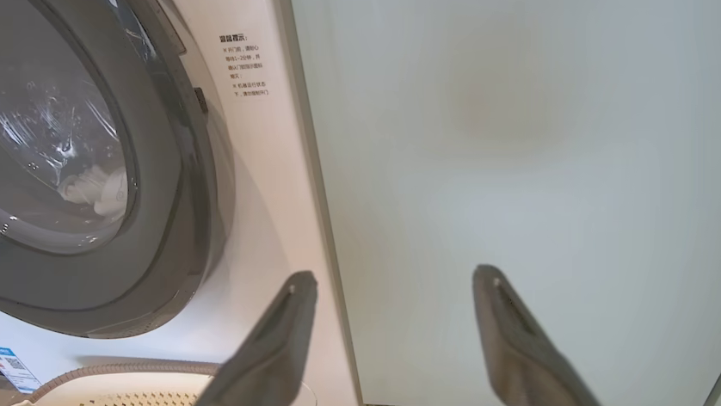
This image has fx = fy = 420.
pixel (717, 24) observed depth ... 26.6 cm
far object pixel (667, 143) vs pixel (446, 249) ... pixel (446, 249)
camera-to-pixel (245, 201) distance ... 40.8 cm
